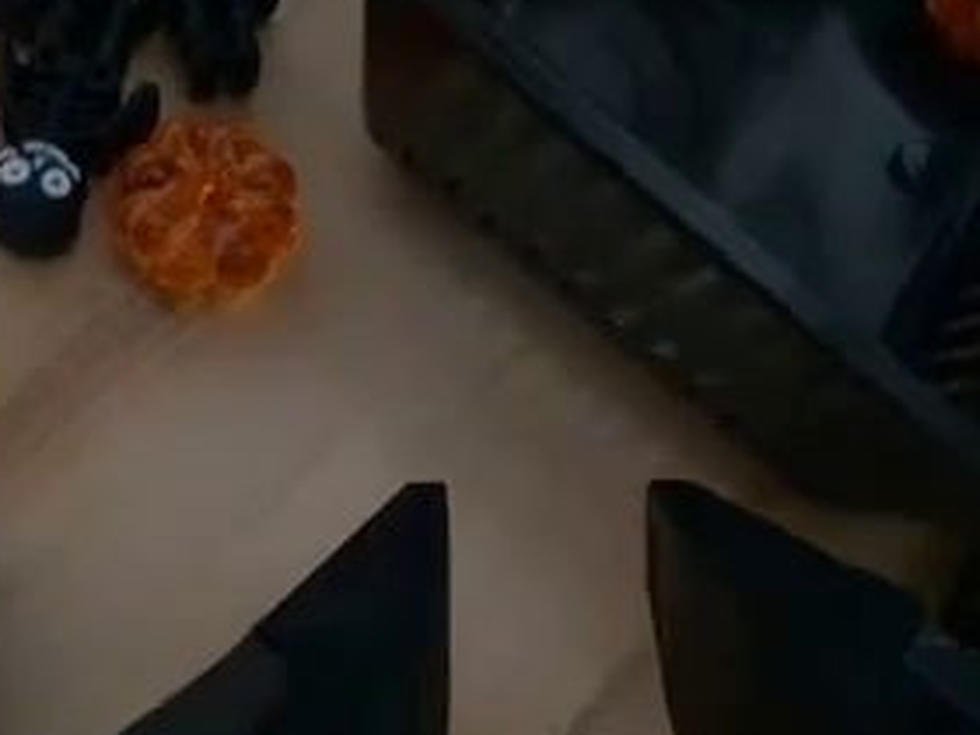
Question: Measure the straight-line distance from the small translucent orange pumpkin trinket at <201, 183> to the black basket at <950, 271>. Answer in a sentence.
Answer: Between the small translucent orange pumpkin trinket at <201, 183> and the black basket at <950, 271>, the distance is 12.0 cm.

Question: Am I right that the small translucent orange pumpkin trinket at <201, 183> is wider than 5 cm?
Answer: no

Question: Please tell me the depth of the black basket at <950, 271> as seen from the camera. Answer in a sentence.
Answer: The distance between the lens and the black basket at <950, 271> is 18.4 cm.

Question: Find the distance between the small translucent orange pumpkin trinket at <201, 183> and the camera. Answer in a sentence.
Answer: The distance from the camera to the small translucent orange pumpkin trinket at <201, 183> is 14.2 cm.

